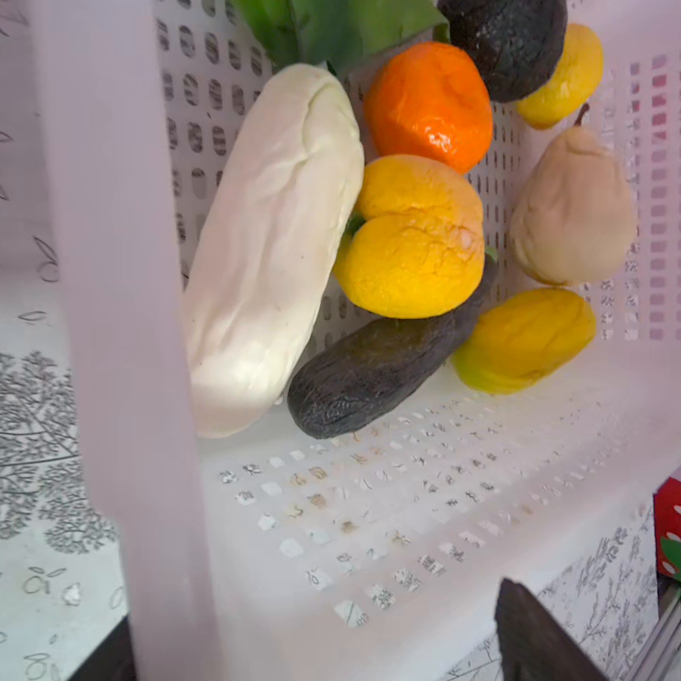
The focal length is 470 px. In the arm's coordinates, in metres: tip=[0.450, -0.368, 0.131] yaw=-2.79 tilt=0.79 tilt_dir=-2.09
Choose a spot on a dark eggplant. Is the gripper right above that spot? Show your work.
Dark eggplant: pixel (379, 365)
Where the gripper would land: (152, 480)
Gap right in the picture: about 0.078 m
Gap up in the picture: about 0.042 m
Picture right, in the arm's axes = (cos(yaw), sin(yaw)) = (cos(-2.79), sin(-2.79)) = (-0.939, -0.344)
Picture up, in the arm's axes = (-sin(yaw), cos(yaw)) = (0.344, -0.939)
Move = gap right * picture right + gap up * picture up = 0.078 * (-0.939, -0.344) + 0.042 * (0.344, -0.939) = (-0.059, -0.066) m
Goal = tip + move = (0.450, -0.368) + (-0.059, -0.066) = (0.391, -0.434) m
Length of the move = sqrt((-0.059)^2 + (-0.066)^2) = 0.089 m
Lined up (within 0.02 m)? 0.089 >= 0.02, so no
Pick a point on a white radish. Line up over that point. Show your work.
White radish: pixel (271, 248)
Where the gripper would land: (152, 480)
Gap right in the picture: about 0.017 m
Gap up in the picture: about 0.079 m
Picture right, in the arm's axes = (cos(yaw), sin(yaw)) = (cos(-2.79), sin(-2.79)) = (-0.939, -0.344)
Picture up, in the arm's axes = (-sin(yaw), cos(yaw)) = (0.344, -0.939)
Move = gap right * picture right + gap up * picture up = 0.017 * (-0.939, -0.344) + 0.079 * (0.344, -0.939) = (0.011, -0.080) m
Goal = tip + move = (0.450, -0.368) + (0.011, -0.080) = (0.461, -0.448) m
Length of the move = sqrt(0.011^2 + (-0.080)^2) = 0.081 m
Lined up to begin with (within 0.02 m)? 0.081 >= 0.02, so no
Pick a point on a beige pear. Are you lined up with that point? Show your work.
Beige pear: pixel (571, 210)
Where the gripper would land: (152, 480)
Gap right in the picture: about 0.218 m
Gap up in the picture: about 0.123 m
Picture right, in the arm's axes = (cos(yaw), sin(yaw)) = (cos(-2.79), sin(-2.79)) = (-0.939, -0.344)
Picture up, in the arm's axes = (-sin(yaw), cos(yaw)) = (0.344, -0.939)
Move = gap right * picture right + gap up * picture up = 0.218 * (-0.939, -0.344) + 0.123 * (0.344, -0.939) = (-0.162, -0.190) m
Goal = tip + move = (0.450, -0.368) + (-0.162, -0.190) = (0.288, -0.558) m
Length of the move = sqrt((-0.162)^2 + (-0.190)^2) = 0.250 m
Lined up (within 0.02 m)? 0.250 >= 0.02, so no
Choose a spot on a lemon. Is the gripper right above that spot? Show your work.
Lemon: pixel (565, 79)
Where the gripper would land: (152, 480)
Gap right in the picture: about 0.200 m
Gap up in the picture: about 0.187 m
Picture right, in the arm's axes = (cos(yaw), sin(yaw)) = (cos(-2.79), sin(-2.79)) = (-0.939, -0.344)
Picture up, in the arm's axes = (-sin(yaw), cos(yaw)) = (0.344, -0.939)
Move = gap right * picture right + gap up * picture up = 0.200 * (-0.939, -0.344) + 0.187 * (0.344, -0.939) = (-0.123, -0.244) m
Goal = tip + move = (0.450, -0.368) + (-0.123, -0.244) = (0.327, -0.612) m
Length of the move = sqrt((-0.123)^2 + (-0.244)^2) = 0.273 m
Lined up (within 0.02 m)? 0.273 >= 0.02, so no
